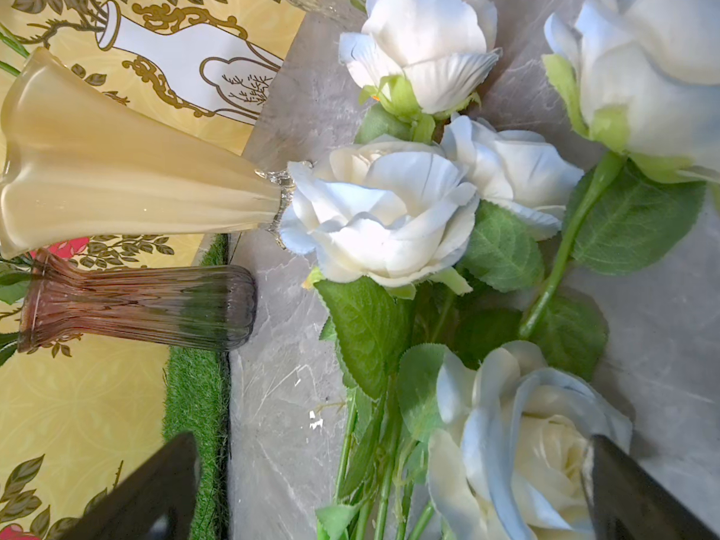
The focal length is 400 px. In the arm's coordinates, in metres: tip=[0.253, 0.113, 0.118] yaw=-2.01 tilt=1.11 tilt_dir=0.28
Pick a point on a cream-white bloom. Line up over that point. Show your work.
Cream-white bloom: at (696, 58)
Where the gripper would land: (581, 418)
Error right in the image ≈ 0.060 m
Error up in the image ≈ 0.096 m
Image right, in the arm's axes = (cos(yaw), sin(yaw)) = (cos(-2.01), sin(-2.01)) = (-0.425, -0.905)
Image up, in the arm's axes = (-sin(yaw), cos(yaw)) = (0.905, -0.425)
Move = error right * image right + error up * image up = 0.060 * (-0.425, -0.905) + 0.096 * (0.905, -0.425) = (0.061, -0.095) m
Goal = tip + move = (0.253, 0.113) + (0.061, -0.095) = (0.314, 0.018) m
Length of the move = sqrt(0.061^2 + (-0.095)^2) = 0.113 m
Lined up before moving (within 0.02 m)? 0.113 >= 0.02, so no
